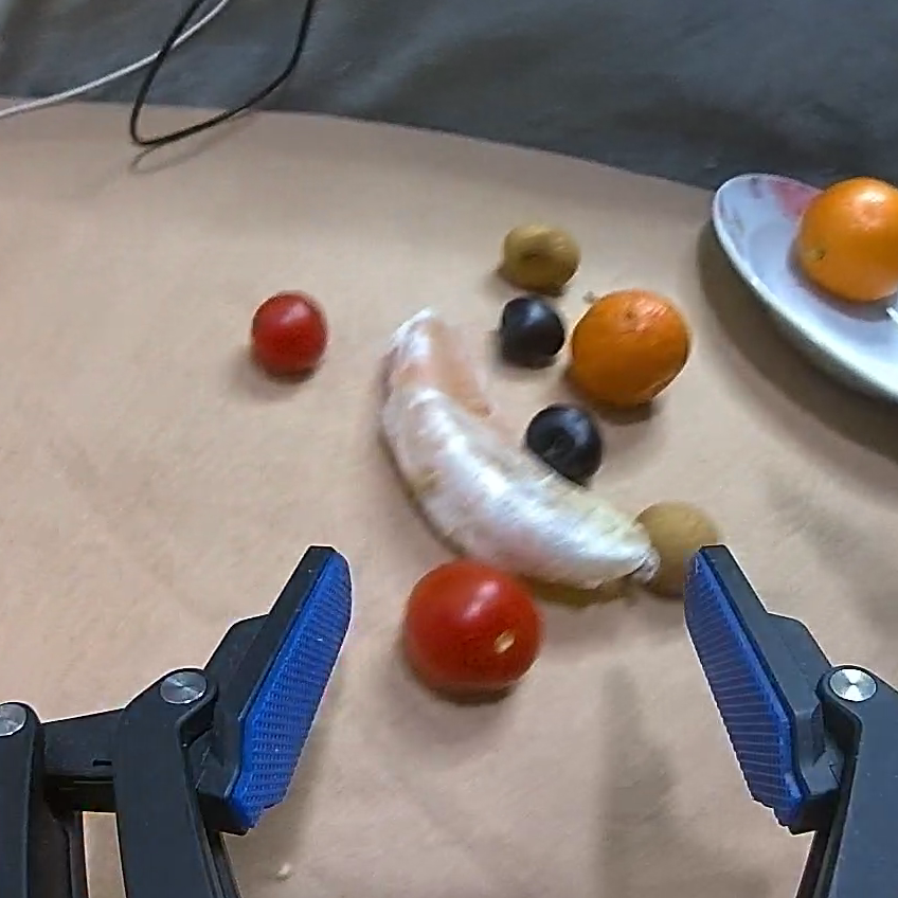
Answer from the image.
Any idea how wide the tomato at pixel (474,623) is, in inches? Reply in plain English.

The true width of the tomato at pixel (474,623) is 1.2 inches.

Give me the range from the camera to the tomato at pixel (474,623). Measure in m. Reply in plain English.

In this image, the depth of the tomato at pixel (474,623) is roughly 0.131 meters.

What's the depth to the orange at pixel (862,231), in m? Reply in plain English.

The range from the camera to the orange at pixel (862,231) is 0.280 meters.

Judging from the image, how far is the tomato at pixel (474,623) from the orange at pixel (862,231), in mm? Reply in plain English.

Measured point to point, the tomato at pixel (474,623) and the orange at pixel (862,231) are 263 millimeters apart.

